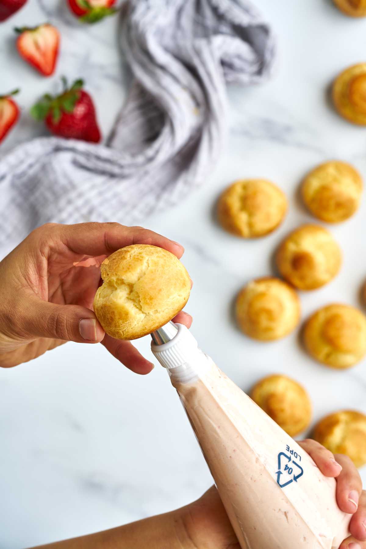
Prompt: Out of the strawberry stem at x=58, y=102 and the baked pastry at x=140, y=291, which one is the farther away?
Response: the strawberry stem

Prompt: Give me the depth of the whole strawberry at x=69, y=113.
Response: 522 millimetres

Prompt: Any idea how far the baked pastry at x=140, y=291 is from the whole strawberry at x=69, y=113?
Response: 258 millimetres

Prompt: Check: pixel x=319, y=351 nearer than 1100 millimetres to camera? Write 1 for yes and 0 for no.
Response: 1

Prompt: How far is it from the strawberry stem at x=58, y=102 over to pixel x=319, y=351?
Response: 273 millimetres

